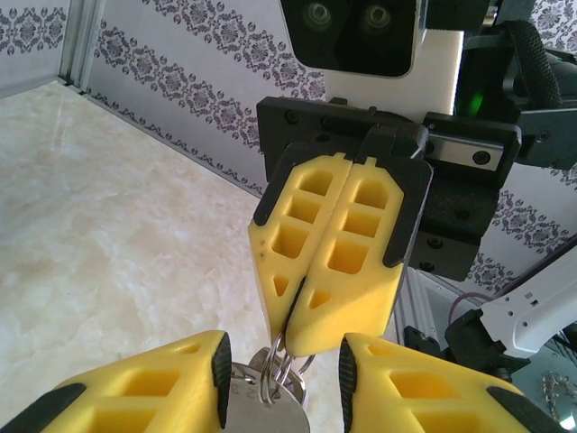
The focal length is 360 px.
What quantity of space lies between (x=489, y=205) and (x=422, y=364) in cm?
9.0

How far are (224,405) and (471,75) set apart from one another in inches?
8.45

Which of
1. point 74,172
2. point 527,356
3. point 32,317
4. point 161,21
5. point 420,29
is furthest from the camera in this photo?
point 161,21

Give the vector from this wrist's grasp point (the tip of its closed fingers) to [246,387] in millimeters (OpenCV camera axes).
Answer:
(-12, 16, 12)

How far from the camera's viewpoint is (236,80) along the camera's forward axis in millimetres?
645

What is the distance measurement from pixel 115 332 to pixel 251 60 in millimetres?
489

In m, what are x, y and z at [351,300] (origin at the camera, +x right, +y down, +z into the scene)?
(0.019, 0.023, 0.100)

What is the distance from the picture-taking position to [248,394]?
10.6 cm

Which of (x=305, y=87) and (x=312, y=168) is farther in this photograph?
(x=305, y=87)

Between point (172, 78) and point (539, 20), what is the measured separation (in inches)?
23.92

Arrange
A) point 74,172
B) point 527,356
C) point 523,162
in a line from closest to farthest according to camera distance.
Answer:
point 523,162
point 527,356
point 74,172

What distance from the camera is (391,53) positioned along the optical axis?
11.0cm

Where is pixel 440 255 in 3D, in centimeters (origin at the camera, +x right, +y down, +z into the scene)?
(6.9, 1.6, 15.5)

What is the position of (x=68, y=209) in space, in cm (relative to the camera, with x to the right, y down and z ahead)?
(-26.3, -1.2, 43.1)

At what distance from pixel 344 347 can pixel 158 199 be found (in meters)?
0.483

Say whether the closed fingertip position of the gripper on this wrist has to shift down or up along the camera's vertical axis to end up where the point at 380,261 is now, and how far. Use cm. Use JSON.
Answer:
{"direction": "up", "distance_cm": 2.2}

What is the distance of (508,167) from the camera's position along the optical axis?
0.131 meters

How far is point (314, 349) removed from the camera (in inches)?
4.21

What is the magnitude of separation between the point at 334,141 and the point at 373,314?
0.212 ft

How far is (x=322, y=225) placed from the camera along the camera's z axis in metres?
0.113

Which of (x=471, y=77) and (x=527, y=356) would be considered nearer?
(x=471, y=77)

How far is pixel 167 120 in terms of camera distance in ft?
2.325

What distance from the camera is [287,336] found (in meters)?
0.101

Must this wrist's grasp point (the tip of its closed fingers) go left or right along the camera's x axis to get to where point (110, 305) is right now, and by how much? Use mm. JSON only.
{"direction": "left", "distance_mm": 182}

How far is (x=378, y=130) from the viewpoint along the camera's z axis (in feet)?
0.421

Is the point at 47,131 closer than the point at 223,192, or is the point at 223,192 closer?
the point at 47,131

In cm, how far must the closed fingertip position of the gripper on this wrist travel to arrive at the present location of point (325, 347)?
2.0
